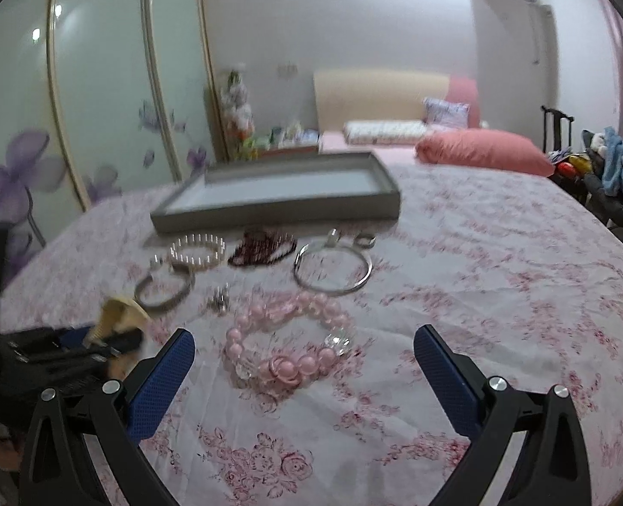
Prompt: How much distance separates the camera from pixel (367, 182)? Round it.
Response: 40 centimeters

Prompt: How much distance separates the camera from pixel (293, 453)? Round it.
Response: 11 centimeters

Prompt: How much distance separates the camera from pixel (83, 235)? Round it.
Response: 39 centimeters

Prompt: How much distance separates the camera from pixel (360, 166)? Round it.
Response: 45 centimeters

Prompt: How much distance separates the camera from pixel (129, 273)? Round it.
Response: 26 centimeters

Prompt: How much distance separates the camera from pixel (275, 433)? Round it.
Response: 12 centimeters

